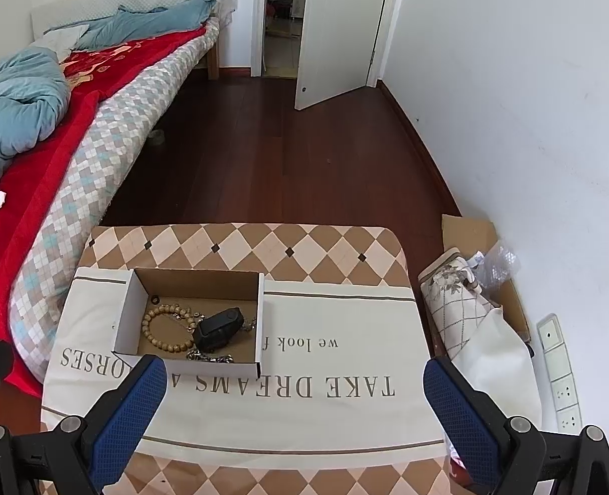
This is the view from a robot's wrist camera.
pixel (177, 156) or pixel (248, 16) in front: pixel (177, 156)
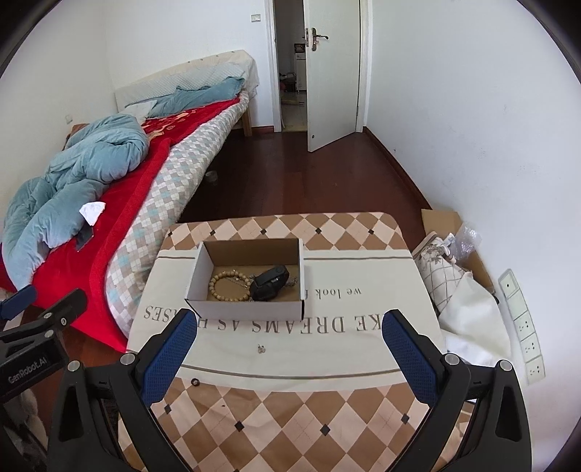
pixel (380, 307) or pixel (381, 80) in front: pixel (380, 307)
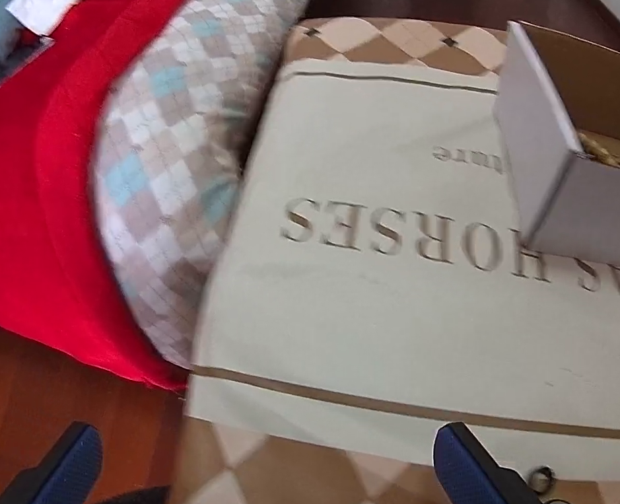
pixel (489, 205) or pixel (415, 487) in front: pixel (415, 487)
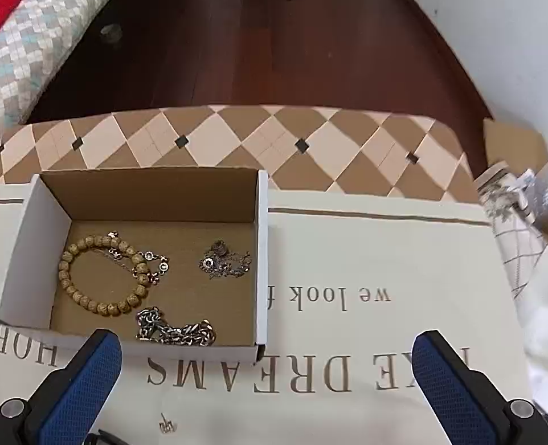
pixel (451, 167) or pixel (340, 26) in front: pixel (451, 167)
